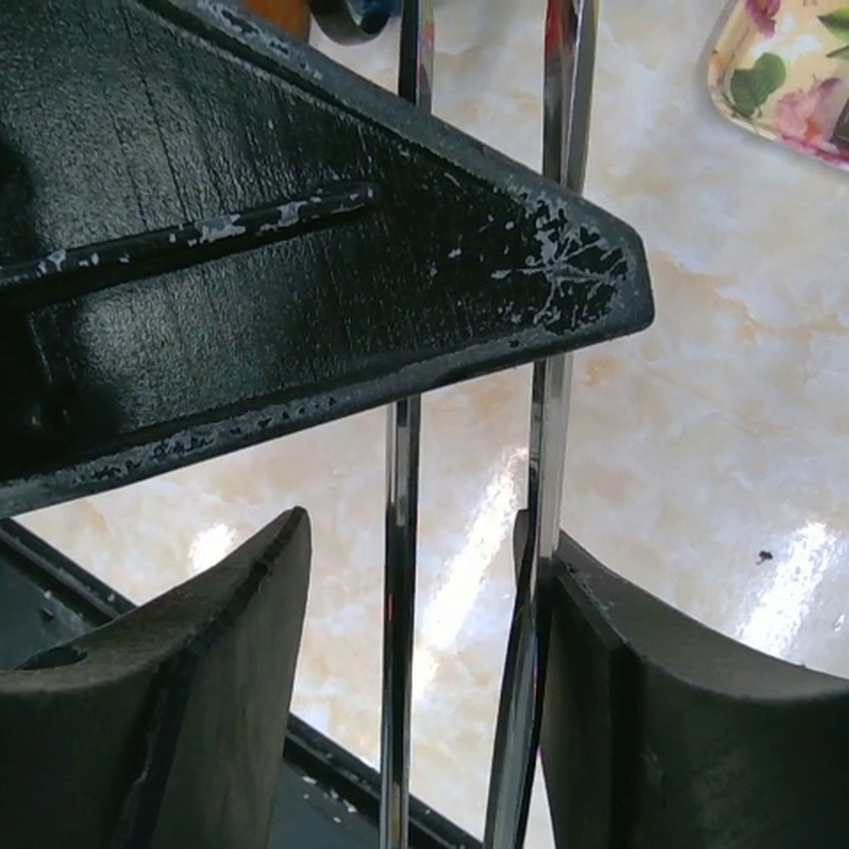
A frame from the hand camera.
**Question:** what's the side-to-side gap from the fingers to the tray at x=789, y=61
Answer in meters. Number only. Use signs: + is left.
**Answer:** -0.148

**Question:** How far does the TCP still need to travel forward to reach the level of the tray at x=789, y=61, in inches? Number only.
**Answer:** 8.1

